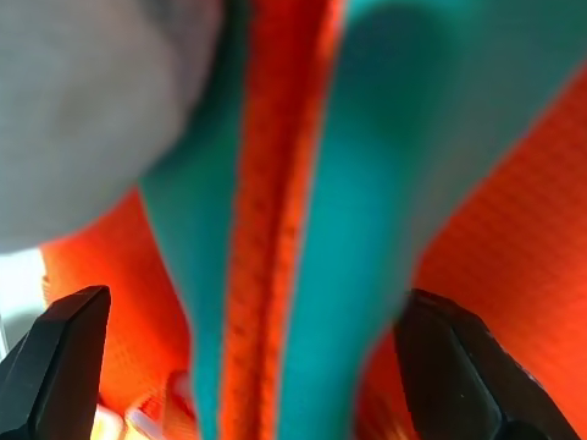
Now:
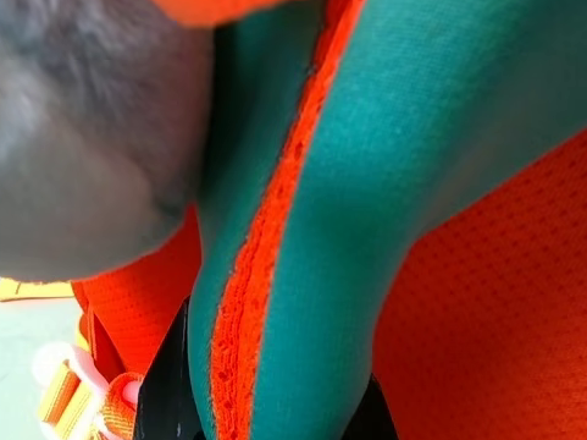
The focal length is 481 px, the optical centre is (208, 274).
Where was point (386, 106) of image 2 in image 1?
out of view
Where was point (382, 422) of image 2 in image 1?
on the gripper
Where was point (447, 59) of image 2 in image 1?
out of view
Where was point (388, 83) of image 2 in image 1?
out of view
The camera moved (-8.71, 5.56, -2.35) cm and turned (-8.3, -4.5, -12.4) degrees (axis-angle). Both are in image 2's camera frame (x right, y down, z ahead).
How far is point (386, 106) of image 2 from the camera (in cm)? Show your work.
Match in image 1: out of view, so can't triangulate
Estimated depth ≈ 5.3 cm
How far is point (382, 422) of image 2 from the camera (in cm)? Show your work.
Match in image 1: it moves with the camera, so can't triangulate
Estimated depth ≈ 7.8 cm
